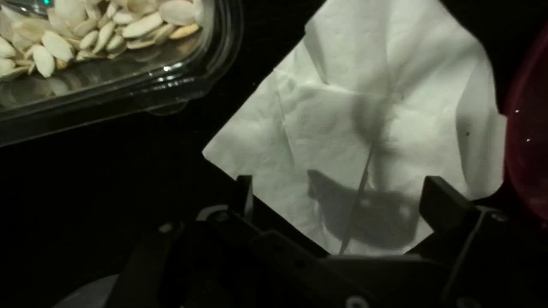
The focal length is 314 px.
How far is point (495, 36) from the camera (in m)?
0.17
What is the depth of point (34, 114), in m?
0.13
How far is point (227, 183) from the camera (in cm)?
22.4
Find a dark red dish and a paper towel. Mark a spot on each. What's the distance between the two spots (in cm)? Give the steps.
Dark red dish: pixel (528, 171), depth ≈ 19.8 cm
Paper towel: pixel (333, 115), depth ≈ 19.0 cm
Difference in the image plane ≈ 12.9 cm
Depth difference = 19.8 − 19.0 = 0.8 cm
Total distance = √(difference in the image plane² + depth difference²) = √(12.9² + 0.8²) = 12.9 cm
